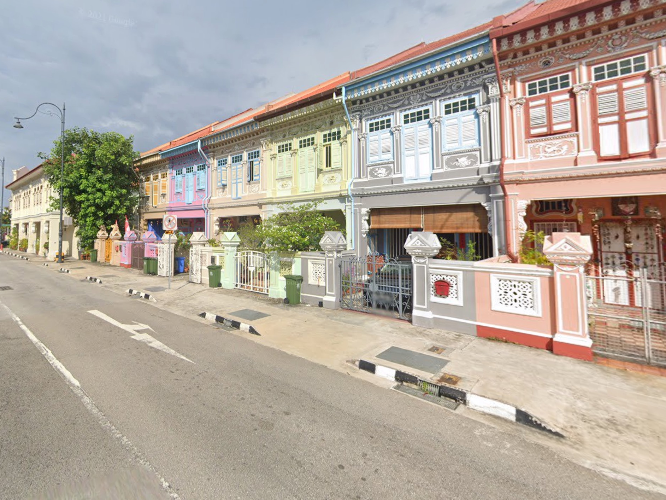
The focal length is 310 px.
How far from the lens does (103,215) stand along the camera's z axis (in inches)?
879

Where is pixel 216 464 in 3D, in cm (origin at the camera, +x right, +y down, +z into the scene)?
(-108, 199, 288)

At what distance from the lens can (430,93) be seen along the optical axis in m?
10.9

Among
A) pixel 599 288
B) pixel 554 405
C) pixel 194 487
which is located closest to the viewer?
pixel 194 487

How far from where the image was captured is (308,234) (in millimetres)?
10795

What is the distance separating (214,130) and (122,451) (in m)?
20.9

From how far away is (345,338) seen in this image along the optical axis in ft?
21.6

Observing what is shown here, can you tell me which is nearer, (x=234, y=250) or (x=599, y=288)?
(x=599, y=288)

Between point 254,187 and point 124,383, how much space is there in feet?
42.9

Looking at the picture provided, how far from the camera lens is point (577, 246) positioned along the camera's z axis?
5396mm

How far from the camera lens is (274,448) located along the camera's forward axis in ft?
10.3

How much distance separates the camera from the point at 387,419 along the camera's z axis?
3.74m

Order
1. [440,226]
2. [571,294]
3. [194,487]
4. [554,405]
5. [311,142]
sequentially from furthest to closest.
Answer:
[311,142], [440,226], [571,294], [554,405], [194,487]

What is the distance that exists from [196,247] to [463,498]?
1334 cm

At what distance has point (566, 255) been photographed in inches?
217

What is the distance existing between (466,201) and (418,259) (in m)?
4.06

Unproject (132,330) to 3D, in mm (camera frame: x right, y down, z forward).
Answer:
(-4570, 1827, 7062)

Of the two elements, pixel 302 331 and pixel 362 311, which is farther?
pixel 362 311

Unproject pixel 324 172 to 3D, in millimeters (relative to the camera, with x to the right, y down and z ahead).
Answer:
(-362, -3384, 13551)

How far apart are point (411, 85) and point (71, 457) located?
41.0ft

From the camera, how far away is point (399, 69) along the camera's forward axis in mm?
11024

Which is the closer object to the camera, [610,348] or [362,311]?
[610,348]

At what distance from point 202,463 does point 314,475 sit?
1059 millimetres
